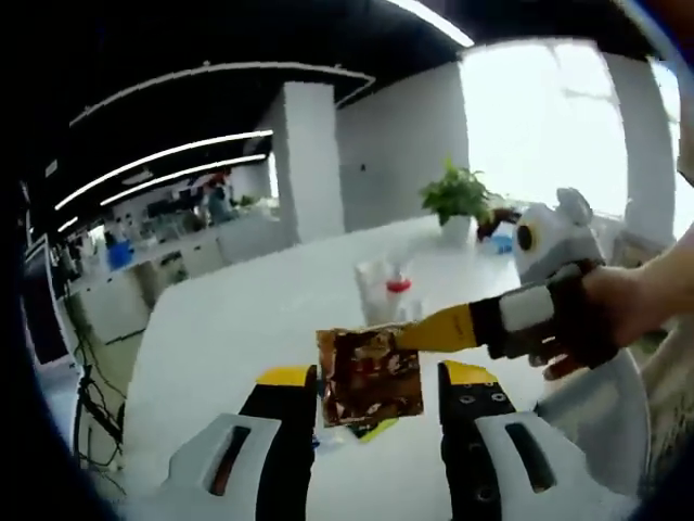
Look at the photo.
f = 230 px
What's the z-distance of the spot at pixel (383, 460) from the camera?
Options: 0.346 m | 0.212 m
0.212 m
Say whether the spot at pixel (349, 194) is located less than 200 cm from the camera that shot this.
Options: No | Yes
No
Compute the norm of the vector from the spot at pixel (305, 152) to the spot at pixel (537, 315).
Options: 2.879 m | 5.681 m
2.879 m
